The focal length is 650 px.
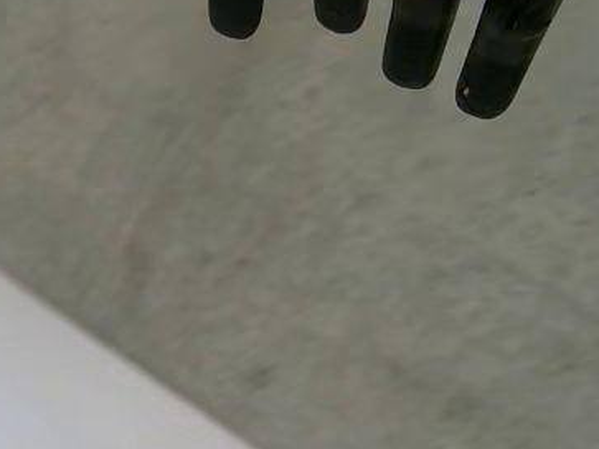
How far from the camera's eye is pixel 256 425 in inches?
27.11

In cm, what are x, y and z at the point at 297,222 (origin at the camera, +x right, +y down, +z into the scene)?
(-0.3, -0.2, 67.6)

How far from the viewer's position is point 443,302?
0.653m

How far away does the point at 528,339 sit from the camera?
25.23 inches

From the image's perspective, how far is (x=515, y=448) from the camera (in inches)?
25.40

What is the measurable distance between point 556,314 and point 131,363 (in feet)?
1.441

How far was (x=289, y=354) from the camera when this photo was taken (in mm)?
681

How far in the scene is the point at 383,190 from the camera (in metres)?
0.661

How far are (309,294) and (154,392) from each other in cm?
19.8

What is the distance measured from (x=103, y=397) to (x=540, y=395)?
1.389ft

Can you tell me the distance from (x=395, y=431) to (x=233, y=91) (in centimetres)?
38.6

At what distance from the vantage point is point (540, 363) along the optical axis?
640mm

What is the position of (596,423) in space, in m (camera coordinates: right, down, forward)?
(0.274, 0.186, 0.632)

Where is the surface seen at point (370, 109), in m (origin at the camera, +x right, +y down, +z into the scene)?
(0.068, -0.112, 0.661)

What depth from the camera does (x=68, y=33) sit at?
0.716 m

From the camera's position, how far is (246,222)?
68.6cm

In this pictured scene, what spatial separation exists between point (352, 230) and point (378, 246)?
0.031 m
